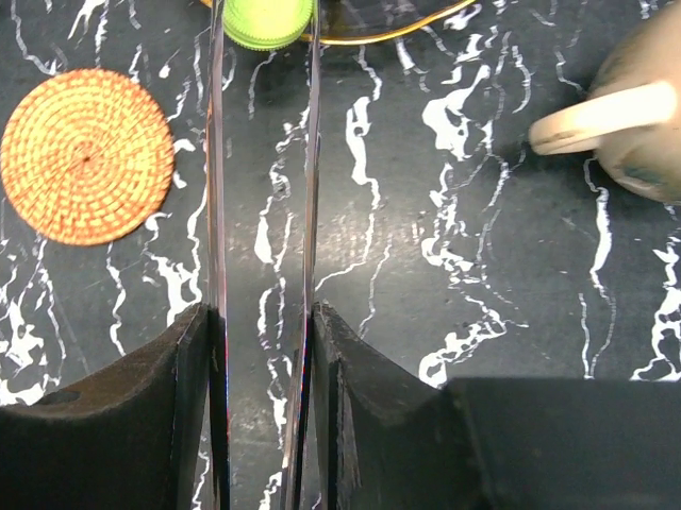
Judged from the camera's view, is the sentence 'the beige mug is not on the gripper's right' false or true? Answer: false
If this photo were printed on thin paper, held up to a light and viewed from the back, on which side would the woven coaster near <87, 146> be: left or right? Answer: right
